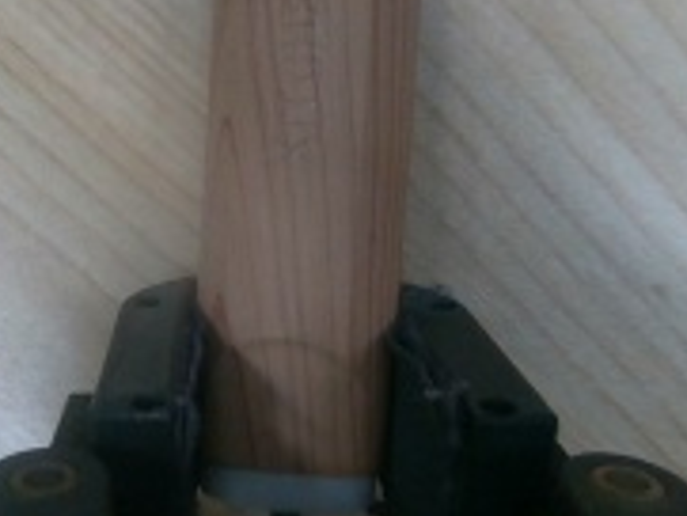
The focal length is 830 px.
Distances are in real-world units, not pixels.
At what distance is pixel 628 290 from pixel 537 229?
15mm

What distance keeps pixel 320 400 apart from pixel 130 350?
2.0 cm

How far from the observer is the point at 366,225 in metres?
0.083

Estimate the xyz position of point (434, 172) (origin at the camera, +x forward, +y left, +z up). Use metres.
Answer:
(0.114, -0.012, 0.011)

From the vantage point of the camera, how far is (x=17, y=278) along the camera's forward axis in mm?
104

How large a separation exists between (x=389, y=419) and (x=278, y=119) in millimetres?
33

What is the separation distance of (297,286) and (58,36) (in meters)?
0.051

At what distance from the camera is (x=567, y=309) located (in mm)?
118

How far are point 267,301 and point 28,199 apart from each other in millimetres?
42

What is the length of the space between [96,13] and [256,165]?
41 mm

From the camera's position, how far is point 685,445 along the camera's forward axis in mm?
121

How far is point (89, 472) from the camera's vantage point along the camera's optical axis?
0.222 ft

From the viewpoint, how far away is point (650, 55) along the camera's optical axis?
0.120 meters

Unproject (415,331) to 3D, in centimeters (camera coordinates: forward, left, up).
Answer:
(8.7, -0.7, -0.8)

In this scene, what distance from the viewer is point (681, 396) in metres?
0.121

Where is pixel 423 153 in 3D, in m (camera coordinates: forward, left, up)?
(0.114, -0.010, 0.014)

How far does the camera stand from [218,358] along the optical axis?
8.4 cm

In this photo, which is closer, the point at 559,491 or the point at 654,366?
the point at 559,491

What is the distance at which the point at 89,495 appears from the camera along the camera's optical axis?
6.5cm

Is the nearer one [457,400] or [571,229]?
[457,400]

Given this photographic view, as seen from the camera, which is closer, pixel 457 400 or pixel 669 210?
pixel 457 400
